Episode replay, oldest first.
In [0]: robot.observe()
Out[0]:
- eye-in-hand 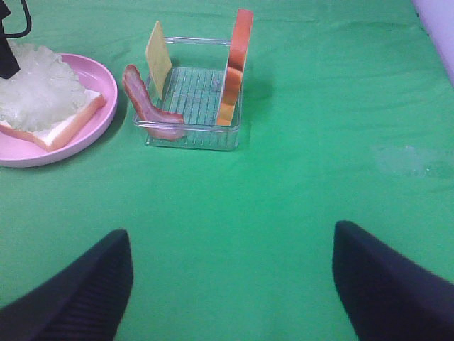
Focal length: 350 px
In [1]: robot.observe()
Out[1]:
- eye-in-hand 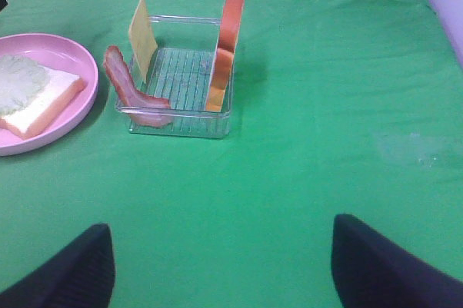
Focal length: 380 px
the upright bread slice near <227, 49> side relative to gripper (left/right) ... right
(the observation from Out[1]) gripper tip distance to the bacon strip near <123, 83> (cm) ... 35.7
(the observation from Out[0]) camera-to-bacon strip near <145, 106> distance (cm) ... 45.2
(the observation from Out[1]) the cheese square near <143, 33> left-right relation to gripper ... left
